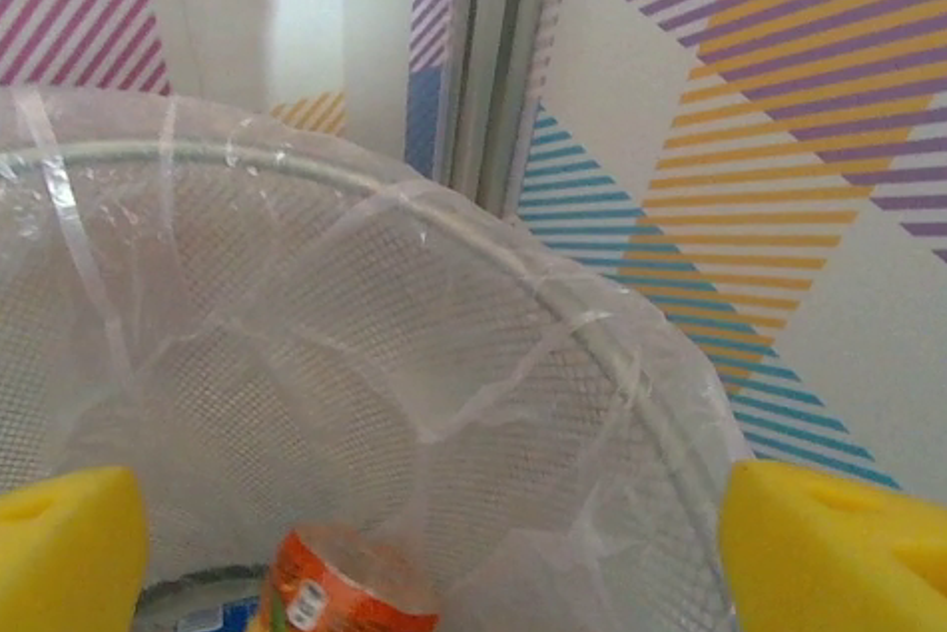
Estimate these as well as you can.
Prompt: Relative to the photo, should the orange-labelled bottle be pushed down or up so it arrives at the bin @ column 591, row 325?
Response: up

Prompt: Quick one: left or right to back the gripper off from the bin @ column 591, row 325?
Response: left

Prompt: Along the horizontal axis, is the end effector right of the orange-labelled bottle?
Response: yes

